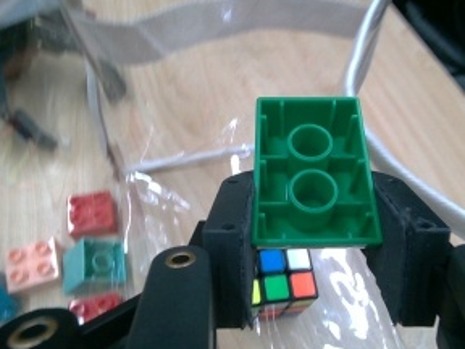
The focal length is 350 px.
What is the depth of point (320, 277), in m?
0.294
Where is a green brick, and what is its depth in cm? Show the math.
Location: (314, 175)
Opposite edges: (254, 172), (370, 172)
Span in the image = 370 - 254 = 116 px
Actual span ~ 3.0 cm
Depth = focal length * actual span / span in the image = 350 * 3.0 / 116 = 9.1 cm
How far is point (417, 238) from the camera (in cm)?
7.0
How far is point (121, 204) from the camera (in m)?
0.300
